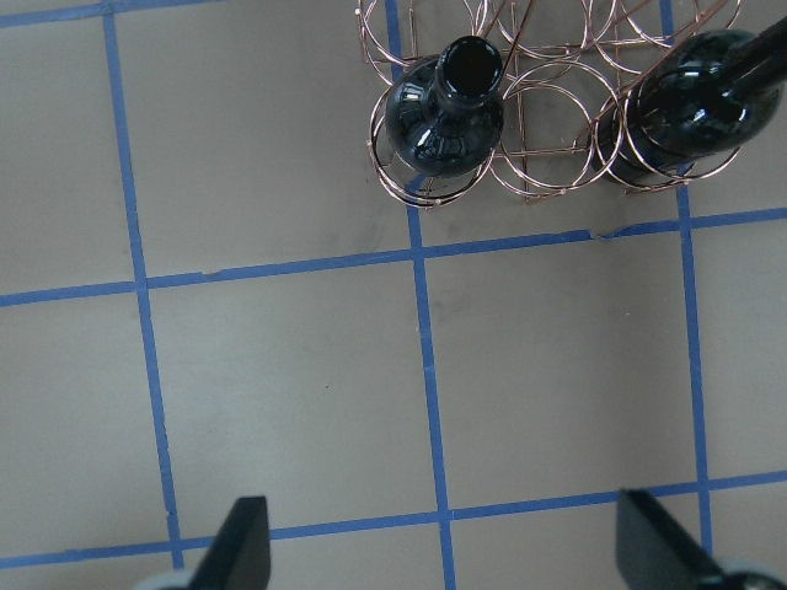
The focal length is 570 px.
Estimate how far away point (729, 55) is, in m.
0.306
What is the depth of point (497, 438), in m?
0.516
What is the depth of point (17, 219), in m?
0.498
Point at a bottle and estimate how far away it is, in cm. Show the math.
Location: (438, 138)
Edges: (386, 106), (502, 106)
Size in the image = 502 - 386 = 116 px
Physical size ~ 6.8 cm
Depth = focal length * physical size / size in the image = 570 * 6.8 / 116 = 33.4 cm
